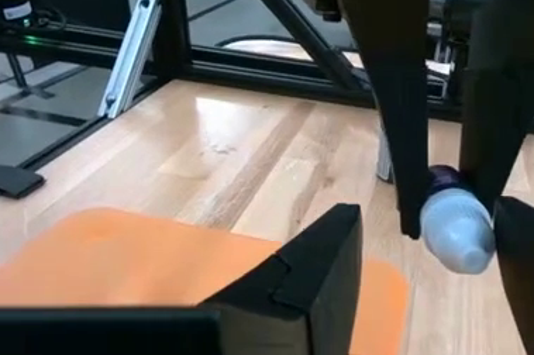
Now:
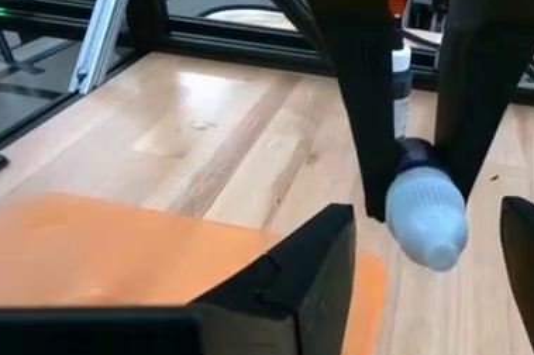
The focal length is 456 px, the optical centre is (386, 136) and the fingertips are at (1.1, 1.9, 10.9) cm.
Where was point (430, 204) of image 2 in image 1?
[462, 218]
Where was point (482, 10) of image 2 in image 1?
[503, 52]
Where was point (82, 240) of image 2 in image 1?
[124, 252]
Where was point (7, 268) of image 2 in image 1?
[58, 276]
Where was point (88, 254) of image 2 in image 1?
[127, 265]
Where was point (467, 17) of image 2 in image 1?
[489, 58]
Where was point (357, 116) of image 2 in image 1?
[396, 144]
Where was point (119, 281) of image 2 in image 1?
[155, 289]
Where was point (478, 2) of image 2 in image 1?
[498, 45]
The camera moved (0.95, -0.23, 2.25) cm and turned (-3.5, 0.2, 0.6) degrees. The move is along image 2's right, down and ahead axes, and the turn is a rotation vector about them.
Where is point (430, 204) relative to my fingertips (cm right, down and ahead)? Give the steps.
In image 1: (462, 218)
Lens distortion: small
Corrected for the turn = (462, 218) rotated by (3.5, -0.2, -0.6) degrees = (460, 189)
Disparity in x = 460 − 430 = 30 px
Pixels from centre = 460 − 386 = 74 px
Depth = (focal length × move right − pixels from centre × move ahead) / disparity = (456 × 0.95 − 74 × 2.25) / 30 = (433.2 − 166.5) / 30 = 266.7 / 30 = 8.9 cm
Right of the camera = (x − centre x) × depth / focal length = (430 − 386) × 8.9 / 456 = 0.9 cm
Down from the camera = (y − centre y) × depth / focal length = (204 − 136) × 8.9 / 456 = 1.3 cm
From the fingertips = (right, down, depth) − fingertips = (0.9, 1.3, 8.9) − (1.1, 1.9, 10.9) = (-0.2, -0.6, -2.0) cm
Is that point where the fingertips would close? maybe
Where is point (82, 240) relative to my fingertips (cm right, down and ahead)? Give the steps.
In image 1: (124, 252)
Lens distortion: small
Corrected for the turn = (124, 252) rotated by (3.5, -0.2, -0.6) degrees = (127, 226)
Disparity in x = 127 − 82 = 45 px
Pixels from centre = 127 − 386 = -259 px
Depth = (focal length × move right − pixels from centre × move ahead) / disparity = (456 × 0.95 − (-259) × 2.25) / 45 = (433.2 − (-582.75)) / 45 = 1015.95 / 45 = 22.6 cm
Right of the camera ≈ -15.3 cm
Down from the camera ≈ 5.2 cm
From the fingertips = (right, down, depth) − fingertips = (-15.3, 5.2, 22.6) − (1.1, 1.9, 10.9) = (-16.4, 3.3, 11.7) cm
Is that point where the fingertips would close? no
